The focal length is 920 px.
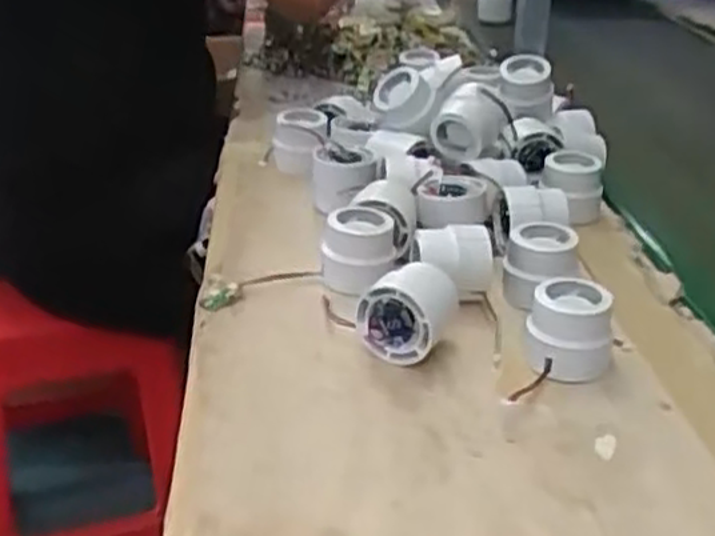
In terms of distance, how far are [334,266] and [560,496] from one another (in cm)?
25.7

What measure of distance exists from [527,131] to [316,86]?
1.330 ft

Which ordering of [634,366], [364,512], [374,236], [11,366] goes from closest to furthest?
1. [364,512]
2. [634,366]
3. [374,236]
4. [11,366]

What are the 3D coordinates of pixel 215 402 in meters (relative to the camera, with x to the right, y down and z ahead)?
(-0.079, 0.075, 0.516)

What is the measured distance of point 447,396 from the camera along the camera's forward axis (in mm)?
545

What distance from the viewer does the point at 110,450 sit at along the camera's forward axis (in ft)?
5.514

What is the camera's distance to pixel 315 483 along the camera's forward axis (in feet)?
1.553

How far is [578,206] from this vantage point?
0.787m

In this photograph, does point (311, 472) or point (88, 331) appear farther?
point (88, 331)

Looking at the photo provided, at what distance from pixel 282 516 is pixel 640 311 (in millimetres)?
335

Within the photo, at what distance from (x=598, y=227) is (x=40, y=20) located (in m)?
0.875

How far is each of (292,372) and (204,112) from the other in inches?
27.50

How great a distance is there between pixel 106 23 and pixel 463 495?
0.950 meters

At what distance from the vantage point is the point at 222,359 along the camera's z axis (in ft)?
1.913

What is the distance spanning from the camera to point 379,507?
0.461 metres

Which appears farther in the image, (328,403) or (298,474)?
(328,403)

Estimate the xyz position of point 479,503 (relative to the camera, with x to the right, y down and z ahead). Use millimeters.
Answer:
(63, 121, 469)

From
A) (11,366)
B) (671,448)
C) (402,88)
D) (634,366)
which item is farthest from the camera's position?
(11,366)

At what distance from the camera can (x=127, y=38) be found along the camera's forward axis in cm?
121.1

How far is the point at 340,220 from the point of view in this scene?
26.34 inches

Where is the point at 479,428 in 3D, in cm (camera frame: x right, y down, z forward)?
(6.9, 9.1, 51.7)

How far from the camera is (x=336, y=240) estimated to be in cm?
66.4

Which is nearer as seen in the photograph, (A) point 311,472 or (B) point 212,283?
(A) point 311,472
